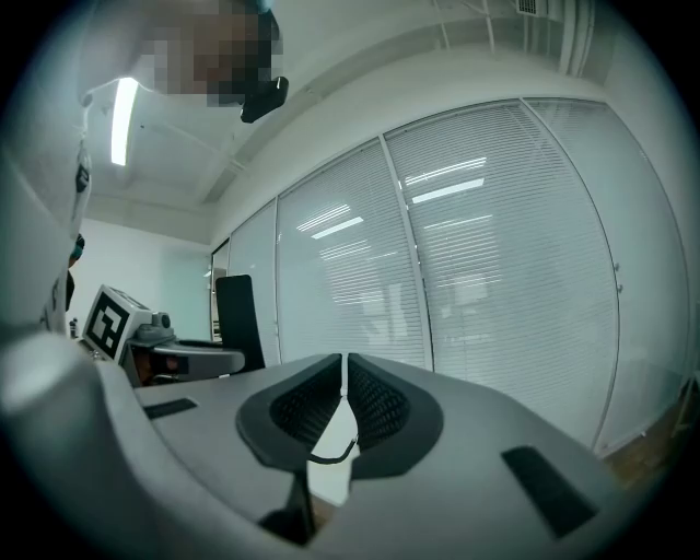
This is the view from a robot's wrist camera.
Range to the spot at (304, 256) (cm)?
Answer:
117.5
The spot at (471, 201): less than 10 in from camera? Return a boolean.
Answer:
false
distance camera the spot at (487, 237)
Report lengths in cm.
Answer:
62.3
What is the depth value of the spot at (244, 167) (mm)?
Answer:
1799
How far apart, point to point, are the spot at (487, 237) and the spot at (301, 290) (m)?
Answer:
1.153
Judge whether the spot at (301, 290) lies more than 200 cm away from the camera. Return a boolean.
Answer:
false
